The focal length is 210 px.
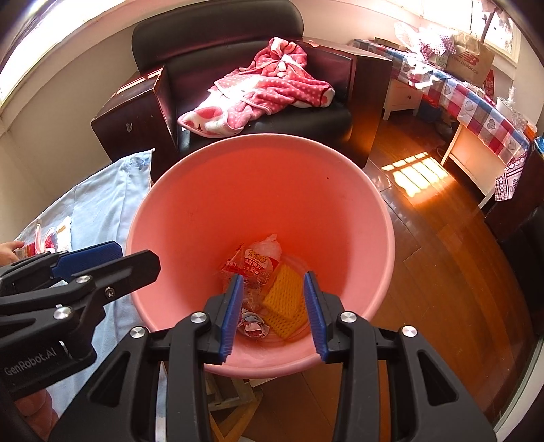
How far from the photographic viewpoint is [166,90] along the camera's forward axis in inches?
20.26

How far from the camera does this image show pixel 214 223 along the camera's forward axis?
0.26 meters

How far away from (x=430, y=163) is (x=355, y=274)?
1.21m

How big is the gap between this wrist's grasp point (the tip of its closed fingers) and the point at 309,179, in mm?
137

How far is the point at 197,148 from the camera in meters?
0.50

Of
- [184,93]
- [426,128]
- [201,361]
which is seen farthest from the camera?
[426,128]

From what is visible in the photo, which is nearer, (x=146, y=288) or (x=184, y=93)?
(x=146, y=288)

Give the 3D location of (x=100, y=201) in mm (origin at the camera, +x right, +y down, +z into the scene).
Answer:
(-261, -34, 238)

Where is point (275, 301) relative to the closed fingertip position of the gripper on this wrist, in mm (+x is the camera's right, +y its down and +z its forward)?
(3, 77, 165)

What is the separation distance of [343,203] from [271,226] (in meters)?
0.13

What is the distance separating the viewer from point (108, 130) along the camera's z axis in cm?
34.3

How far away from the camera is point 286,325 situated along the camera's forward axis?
0.30 meters

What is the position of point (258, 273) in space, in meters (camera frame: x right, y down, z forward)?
(-0.020, 0.070, 0.295)

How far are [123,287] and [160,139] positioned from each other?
1.559 feet

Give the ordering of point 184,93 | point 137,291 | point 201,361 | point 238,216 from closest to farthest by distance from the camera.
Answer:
point 201,361
point 137,291
point 238,216
point 184,93

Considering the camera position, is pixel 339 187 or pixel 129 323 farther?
pixel 339 187

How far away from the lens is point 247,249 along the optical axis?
1.046 ft

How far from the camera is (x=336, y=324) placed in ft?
0.25

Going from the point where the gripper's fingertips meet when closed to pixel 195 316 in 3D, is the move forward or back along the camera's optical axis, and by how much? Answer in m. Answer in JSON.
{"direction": "back", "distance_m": 0.052}

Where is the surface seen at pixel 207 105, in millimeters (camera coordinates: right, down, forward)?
(-187, -341, 513)

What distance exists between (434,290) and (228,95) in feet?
3.24

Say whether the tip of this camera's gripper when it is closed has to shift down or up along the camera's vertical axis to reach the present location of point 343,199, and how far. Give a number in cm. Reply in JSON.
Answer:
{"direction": "up", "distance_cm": 6.3}

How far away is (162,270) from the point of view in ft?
0.59

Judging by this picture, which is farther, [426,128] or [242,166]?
[426,128]

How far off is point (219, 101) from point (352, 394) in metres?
0.70

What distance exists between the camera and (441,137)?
3.690 feet

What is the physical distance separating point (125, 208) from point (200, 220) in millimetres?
106
